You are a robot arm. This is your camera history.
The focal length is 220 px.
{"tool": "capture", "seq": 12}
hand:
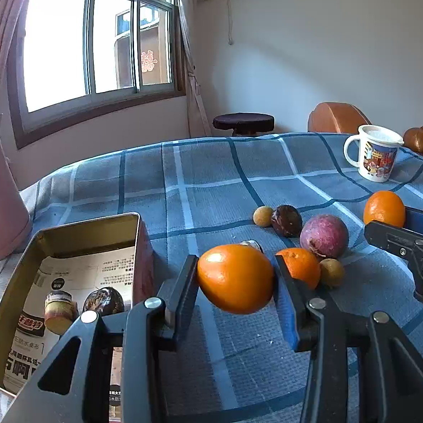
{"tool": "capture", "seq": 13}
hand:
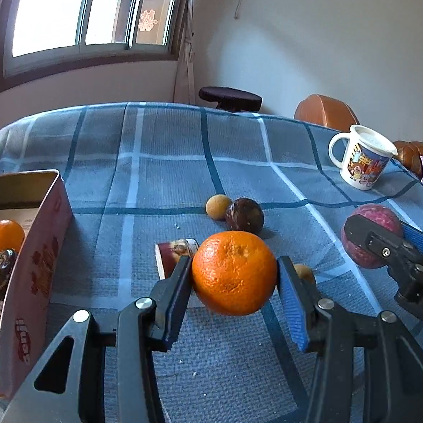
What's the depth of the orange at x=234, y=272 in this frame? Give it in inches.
About 4 inches
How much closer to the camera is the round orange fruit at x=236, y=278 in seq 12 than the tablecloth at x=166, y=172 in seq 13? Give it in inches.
7 inches
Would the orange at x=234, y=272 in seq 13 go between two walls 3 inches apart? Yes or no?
Yes
